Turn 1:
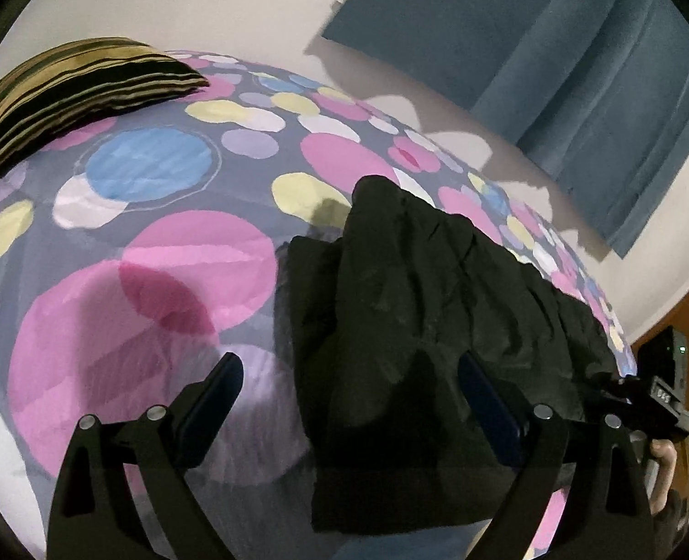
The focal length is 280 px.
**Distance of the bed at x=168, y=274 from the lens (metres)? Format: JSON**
{"estimate_m": 0.162}

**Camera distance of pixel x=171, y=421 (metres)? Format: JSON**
{"estimate_m": 0.064}

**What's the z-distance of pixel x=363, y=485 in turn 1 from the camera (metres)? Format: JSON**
{"estimate_m": 0.096}

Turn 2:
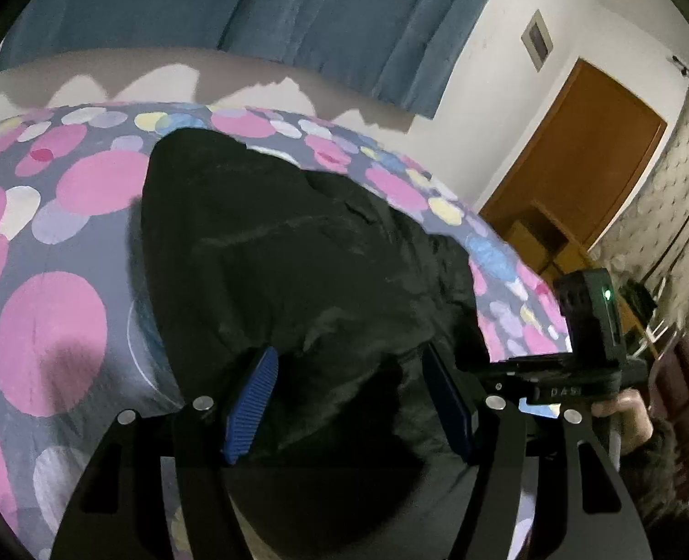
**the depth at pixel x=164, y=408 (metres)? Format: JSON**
{"estimate_m": 0.144}

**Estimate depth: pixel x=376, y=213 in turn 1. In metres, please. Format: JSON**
{"estimate_m": 0.204}

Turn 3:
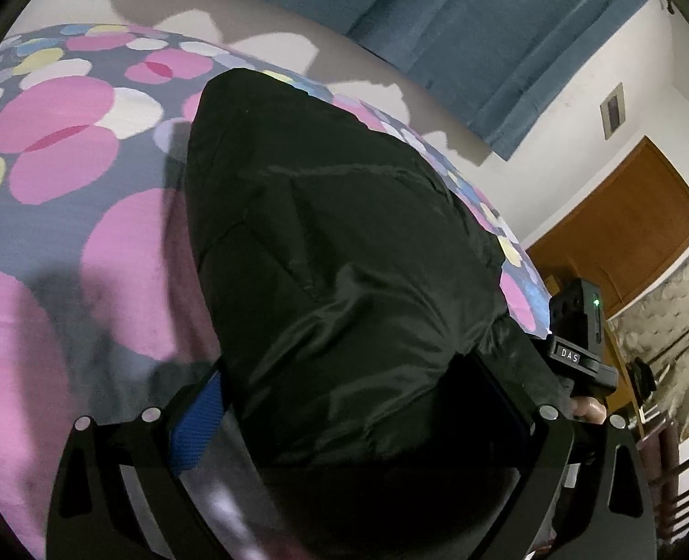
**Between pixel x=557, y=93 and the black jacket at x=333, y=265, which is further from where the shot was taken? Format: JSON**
{"estimate": "pixel x=557, y=93"}

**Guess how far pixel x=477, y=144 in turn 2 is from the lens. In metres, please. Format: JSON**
{"estimate_m": 1.489}

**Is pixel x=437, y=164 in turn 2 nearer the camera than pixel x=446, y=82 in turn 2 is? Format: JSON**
{"estimate": false}

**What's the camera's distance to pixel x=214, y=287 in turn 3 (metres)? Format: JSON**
{"estimate_m": 0.114}

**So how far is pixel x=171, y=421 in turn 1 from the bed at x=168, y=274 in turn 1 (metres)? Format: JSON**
{"estimate_m": 0.126}

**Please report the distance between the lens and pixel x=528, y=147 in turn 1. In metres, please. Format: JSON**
{"estimate_m": 0.662}

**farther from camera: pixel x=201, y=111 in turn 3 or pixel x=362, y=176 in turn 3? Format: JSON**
{"estimate": "pixel x=201, y=111 in turn 3"}

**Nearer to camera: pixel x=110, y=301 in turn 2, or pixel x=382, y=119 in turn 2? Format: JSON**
{"estimate": "pixel x=110, y=301 in turn 2"}

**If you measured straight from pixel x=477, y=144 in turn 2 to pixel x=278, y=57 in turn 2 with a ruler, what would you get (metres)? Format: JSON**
{"estimate_m": 1.405}

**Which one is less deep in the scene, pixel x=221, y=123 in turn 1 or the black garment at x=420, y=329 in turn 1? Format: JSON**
{"estimate": "black garment at x=420, y=329 in turn 1"}

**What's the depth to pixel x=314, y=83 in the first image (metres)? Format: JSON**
{"estimate_m": 0.621}

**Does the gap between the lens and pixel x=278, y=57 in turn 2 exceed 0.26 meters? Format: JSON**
{"estimate": true}

